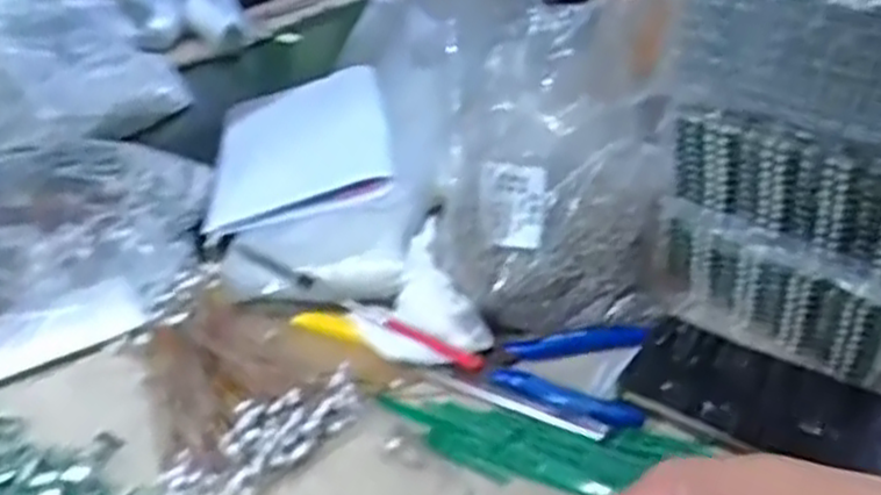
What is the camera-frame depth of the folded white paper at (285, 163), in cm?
72.6
